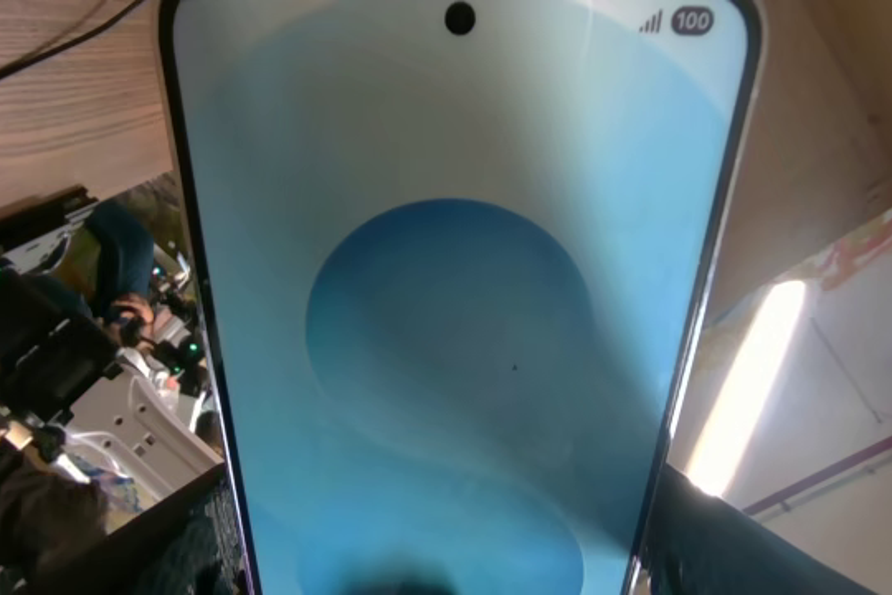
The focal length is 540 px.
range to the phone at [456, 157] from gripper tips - 5.8 cm.
